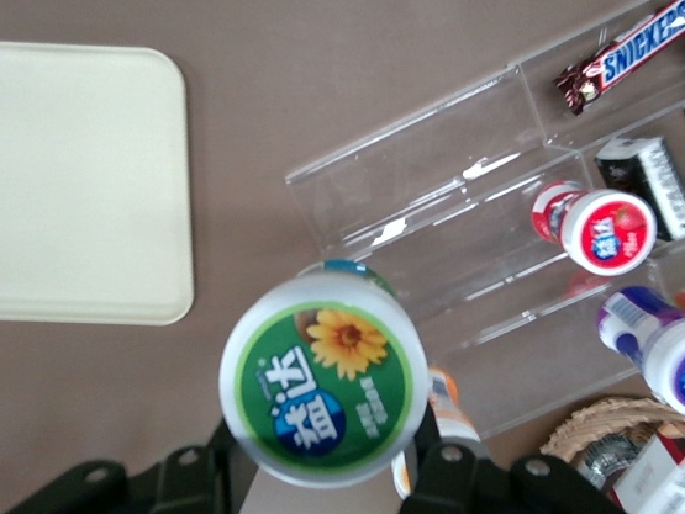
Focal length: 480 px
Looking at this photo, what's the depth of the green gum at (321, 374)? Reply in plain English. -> I'd estimate 121mm.
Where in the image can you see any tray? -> (70, 184)
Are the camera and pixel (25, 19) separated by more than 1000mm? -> No.
